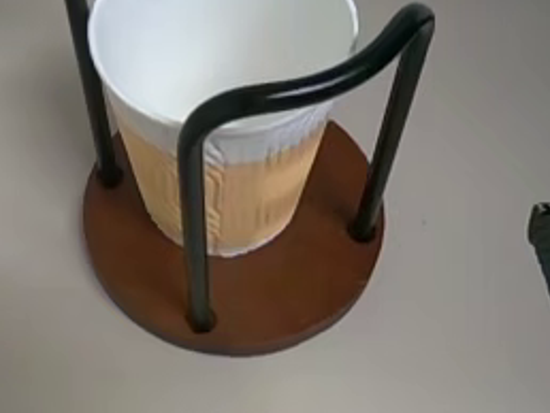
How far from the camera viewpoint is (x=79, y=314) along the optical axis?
0.28 meters

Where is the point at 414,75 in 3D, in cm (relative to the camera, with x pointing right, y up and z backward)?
(3.5, 3.3, -21.7)

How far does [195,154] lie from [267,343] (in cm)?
10.1

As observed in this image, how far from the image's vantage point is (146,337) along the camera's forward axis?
0.28 meters

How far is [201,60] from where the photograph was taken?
0.853 ft

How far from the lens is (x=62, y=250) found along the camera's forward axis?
0.29 metres

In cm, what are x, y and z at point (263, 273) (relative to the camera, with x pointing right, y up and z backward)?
(-0.4, -2.2, -28.5)

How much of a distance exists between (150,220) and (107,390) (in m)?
0.06

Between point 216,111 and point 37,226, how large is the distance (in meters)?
0.14

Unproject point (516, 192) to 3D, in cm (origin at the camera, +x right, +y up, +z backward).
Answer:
(8.6, 0.5, -31.7)

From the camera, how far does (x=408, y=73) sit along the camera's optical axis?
0.22m

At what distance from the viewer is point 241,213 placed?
25.3cm

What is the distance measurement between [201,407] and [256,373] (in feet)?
0.07

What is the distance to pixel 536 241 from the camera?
11.0 cm

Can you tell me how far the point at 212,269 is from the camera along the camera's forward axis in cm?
28.4

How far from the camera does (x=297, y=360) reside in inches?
11.00
